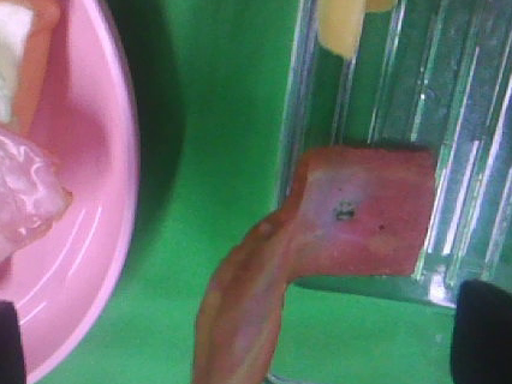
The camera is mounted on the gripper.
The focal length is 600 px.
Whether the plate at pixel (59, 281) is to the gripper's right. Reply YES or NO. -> NO
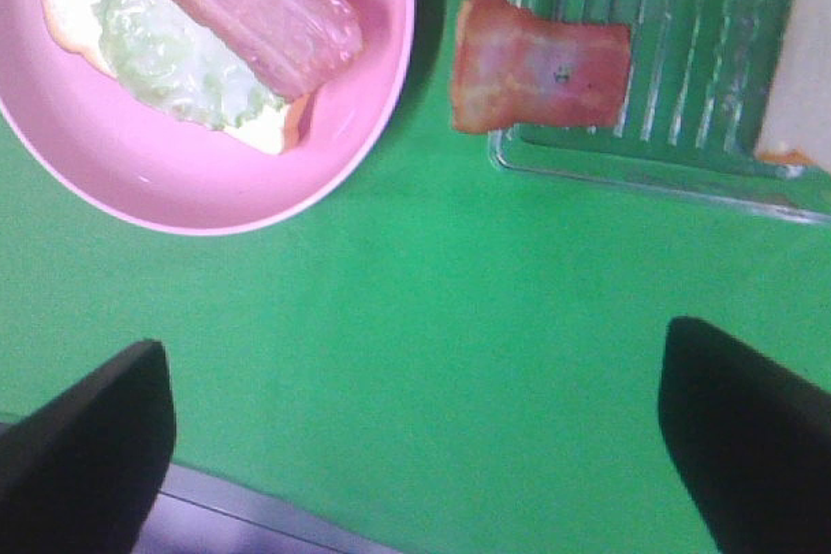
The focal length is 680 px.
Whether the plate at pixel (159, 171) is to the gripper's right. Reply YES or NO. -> NO
